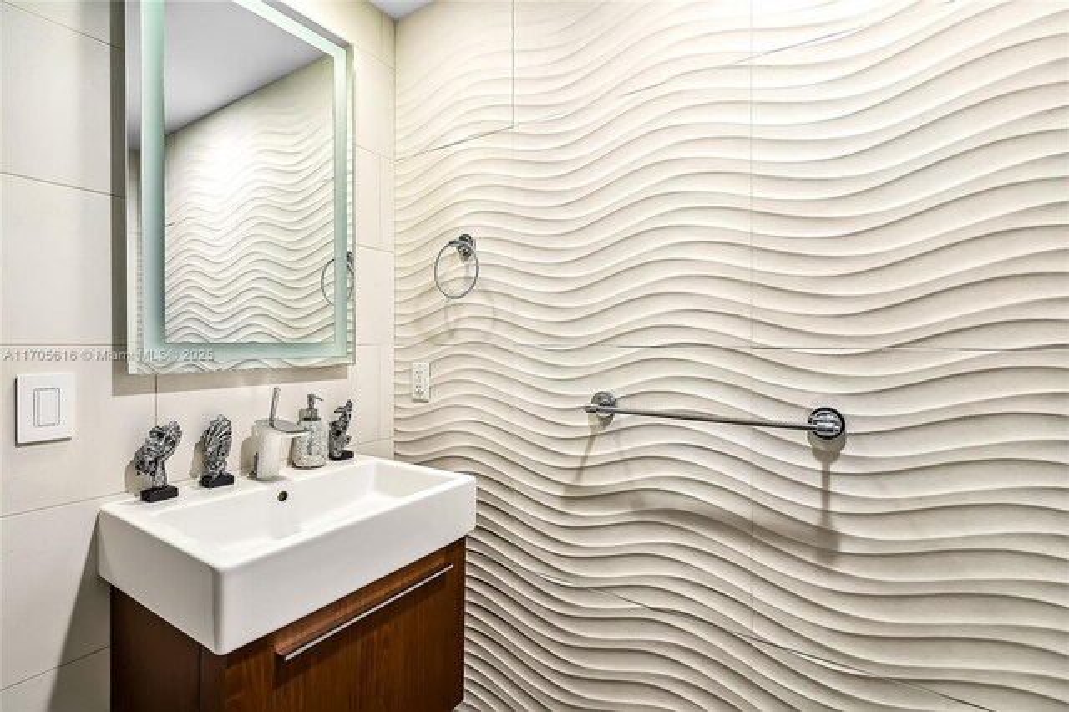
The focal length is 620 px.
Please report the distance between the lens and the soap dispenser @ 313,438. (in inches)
61.8 in

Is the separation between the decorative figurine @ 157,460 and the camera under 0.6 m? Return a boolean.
false

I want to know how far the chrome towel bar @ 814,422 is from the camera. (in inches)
48.7 in

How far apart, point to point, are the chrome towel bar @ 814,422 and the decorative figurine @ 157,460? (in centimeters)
133.0 cm

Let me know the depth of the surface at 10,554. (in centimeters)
112.3 cm

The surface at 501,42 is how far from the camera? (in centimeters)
165.7 cm

